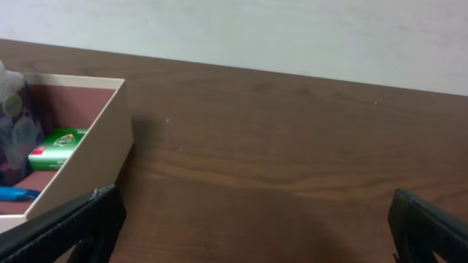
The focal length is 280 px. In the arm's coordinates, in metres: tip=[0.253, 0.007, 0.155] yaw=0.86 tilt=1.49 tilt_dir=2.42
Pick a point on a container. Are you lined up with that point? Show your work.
Container: at (83, 172)
Going straight down, the gripper lands: below the picture
Error right in the picture ≈ -0.137 m
Error up in the picture ≈ 0.108 m
Picture right, in the arm's axes = (cos(yaw), sin(yaw)) = (cos(0.86), sin(0.86)) = (0.652, 0.758)
Picture up, in the arm's axes = (-sin(yaw), cos(yaw)) = (-0.758, 0.652)
Move = error right × picture right + error up × picture up = -0.137 × (0.652, 0.758) + 0.108 × (-0.758, 0.652) = (-0.171, -0.033) m
Goal = tip + move = (0.253, 0.007) + (-0.171, -0.033) = (0.082, -0.026) m
Distance to move = √((-0.171)² + (-0.033)²) = 0.174 m
Lined up (within 0.02 m)? 0.174 ≥ 0.02, so no
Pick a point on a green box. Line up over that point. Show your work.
Green box: at (57, 148)
Going straight down, the gripper lands: below the picture
Error right in the picture ≈ -0.207 m
Error up in the picture ≈ 0.175 m
Picture right, in the arm's axes = (cos(yaw), sin(yaw)) = (cos(0.86), sin(0.86)) = (0.652, 0.758)
Picture up, in the arm's axes = (-sin(yaw), cos(yaw)) = (-0.758, 0.652)
Move = error right × picture right + error up × picture up = -0.207 × (0.652, 0.758) + 0.175 × (-0.758, 0.652) = (-0.268, -0.043) m
Goal = tip + move = (0.253, 0.007) + (-0.268, -0.043) = (-0.015, -0.036) m
Distance to move = √((-0.268)² + (-0.043)²) = 0.271 m
Lined up already (within 0.02 m)? 0.271 ≥ 0.02, so no
